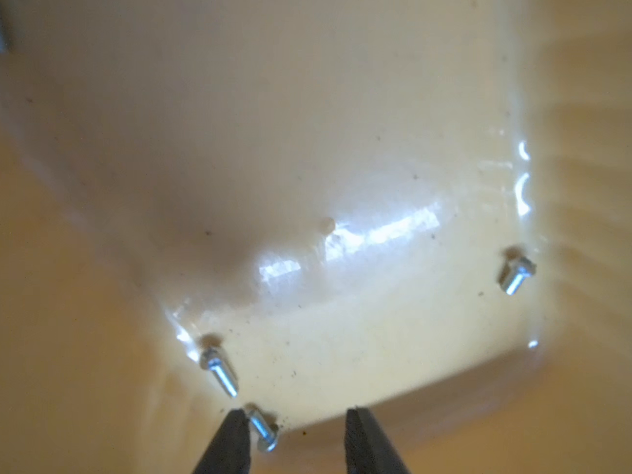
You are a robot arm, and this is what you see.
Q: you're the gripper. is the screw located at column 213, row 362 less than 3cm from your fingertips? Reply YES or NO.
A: NO
